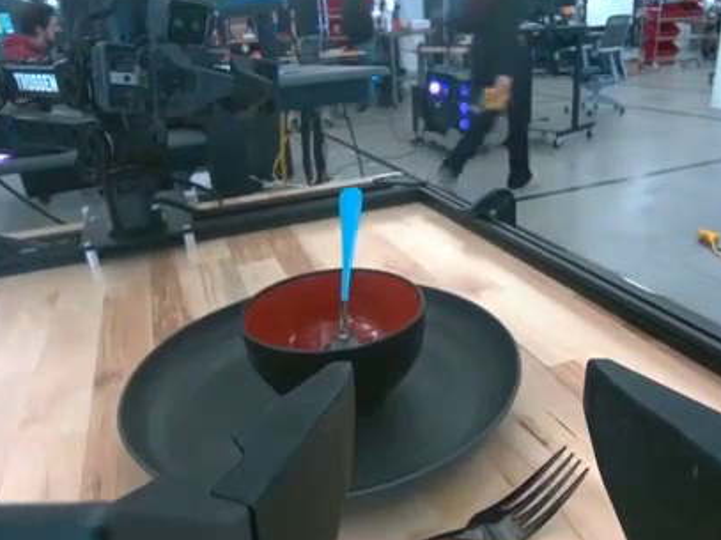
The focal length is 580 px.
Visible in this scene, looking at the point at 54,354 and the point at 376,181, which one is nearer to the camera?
the point at 54,354

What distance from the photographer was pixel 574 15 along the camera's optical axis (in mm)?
4831

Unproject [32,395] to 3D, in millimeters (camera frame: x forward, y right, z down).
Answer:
(434, -234, 91)

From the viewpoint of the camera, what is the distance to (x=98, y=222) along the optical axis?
28.96 inches

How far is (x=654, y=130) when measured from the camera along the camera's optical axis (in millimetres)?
5015

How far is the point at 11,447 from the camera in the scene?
0.38m

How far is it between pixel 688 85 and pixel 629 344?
6323 millimetres

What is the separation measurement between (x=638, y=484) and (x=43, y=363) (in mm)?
493

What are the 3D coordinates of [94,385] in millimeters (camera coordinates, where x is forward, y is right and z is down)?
(441, -194, 85)

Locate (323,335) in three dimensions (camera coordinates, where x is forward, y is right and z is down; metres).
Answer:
(0.382, -0.023, 0.043)

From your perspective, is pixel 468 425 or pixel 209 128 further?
pixel 209 128

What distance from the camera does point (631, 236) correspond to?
2951 mm

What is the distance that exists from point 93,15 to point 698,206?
3.53 metres

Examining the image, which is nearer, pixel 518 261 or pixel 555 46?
pixel 518 261

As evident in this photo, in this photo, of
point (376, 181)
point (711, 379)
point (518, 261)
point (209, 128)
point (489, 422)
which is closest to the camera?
point (489, 422)

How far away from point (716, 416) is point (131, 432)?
1.049 feet

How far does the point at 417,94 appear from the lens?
17.561 feet

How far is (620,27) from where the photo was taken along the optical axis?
17.113 feet

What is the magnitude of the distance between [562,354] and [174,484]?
39.3 centimetres

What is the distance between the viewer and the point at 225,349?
42.8 cm

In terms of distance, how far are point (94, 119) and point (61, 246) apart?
0.516 feet

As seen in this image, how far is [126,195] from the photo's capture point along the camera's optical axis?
683mm

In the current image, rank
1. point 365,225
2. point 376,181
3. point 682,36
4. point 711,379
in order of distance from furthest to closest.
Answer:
1. point 682,36
2. point 376,181
3. point 365,225
4. point 711,379
